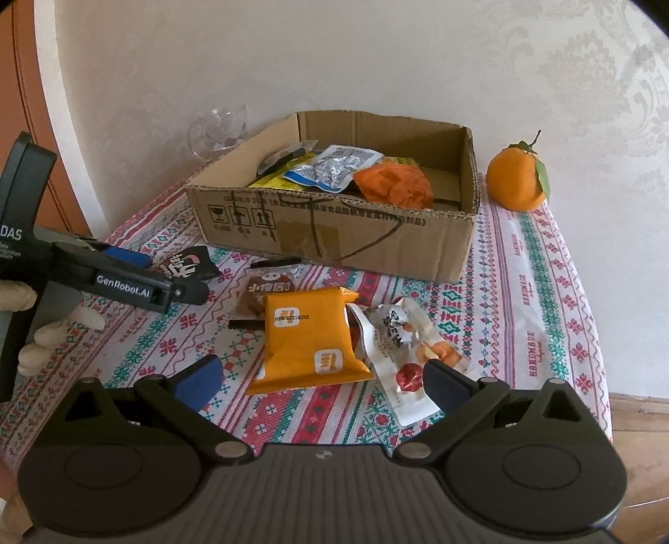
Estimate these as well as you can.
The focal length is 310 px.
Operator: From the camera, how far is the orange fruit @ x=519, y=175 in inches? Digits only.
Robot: 11.7
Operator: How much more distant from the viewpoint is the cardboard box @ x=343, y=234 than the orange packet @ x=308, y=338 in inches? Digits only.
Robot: 2.0
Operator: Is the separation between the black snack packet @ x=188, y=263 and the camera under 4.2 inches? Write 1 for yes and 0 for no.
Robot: 0
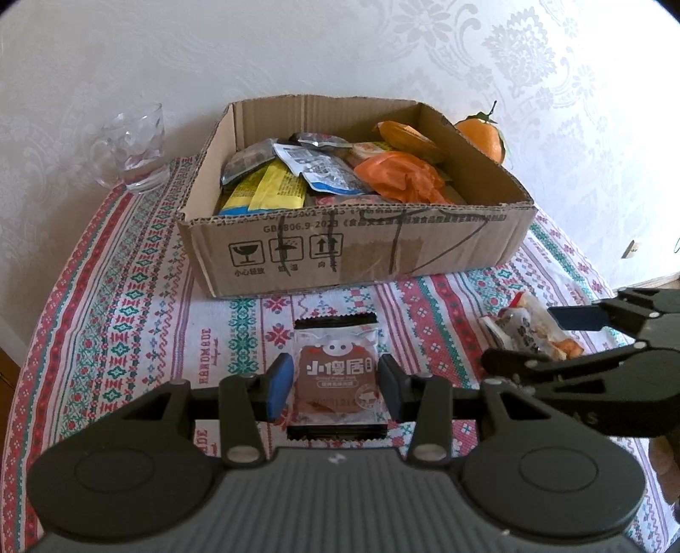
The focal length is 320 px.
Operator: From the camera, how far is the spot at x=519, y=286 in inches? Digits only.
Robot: 9.5
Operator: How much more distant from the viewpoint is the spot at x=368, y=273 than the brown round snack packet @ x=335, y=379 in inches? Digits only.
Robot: 2.8
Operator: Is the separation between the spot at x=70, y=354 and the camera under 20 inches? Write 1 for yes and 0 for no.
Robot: 1
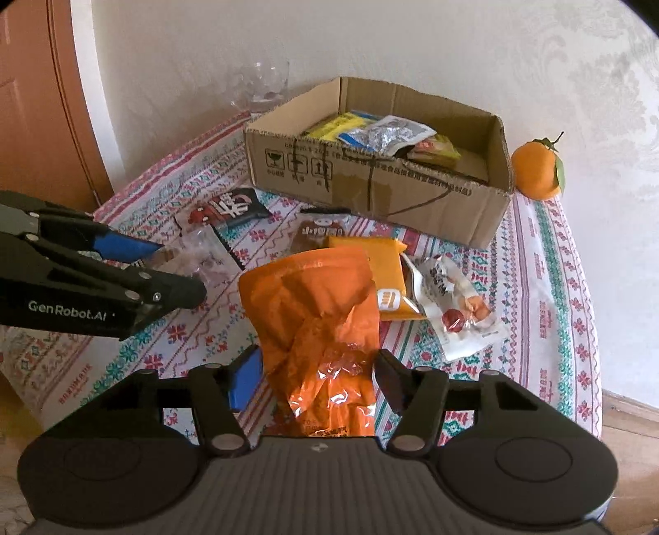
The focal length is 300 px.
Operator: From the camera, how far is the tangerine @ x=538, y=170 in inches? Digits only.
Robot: 12.1
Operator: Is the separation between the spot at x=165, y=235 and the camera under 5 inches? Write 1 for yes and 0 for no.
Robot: 0
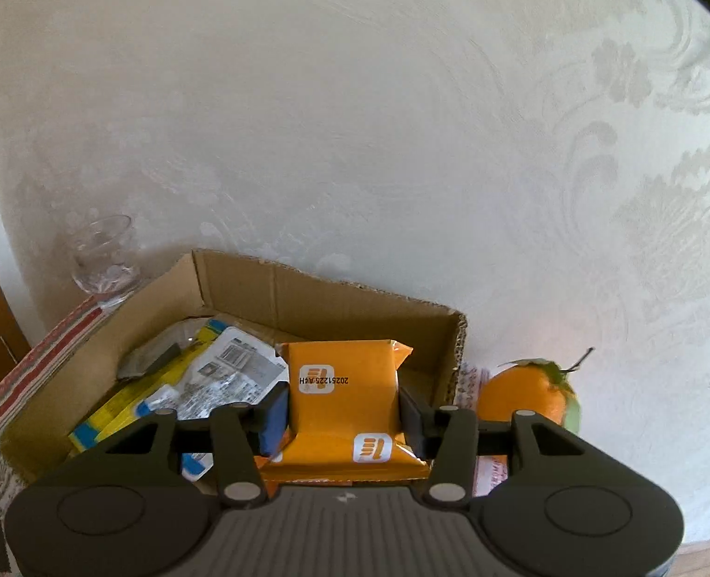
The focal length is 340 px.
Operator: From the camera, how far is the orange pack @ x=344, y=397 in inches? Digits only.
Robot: 5.0
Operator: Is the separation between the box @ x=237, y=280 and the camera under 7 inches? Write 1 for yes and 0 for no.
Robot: 0
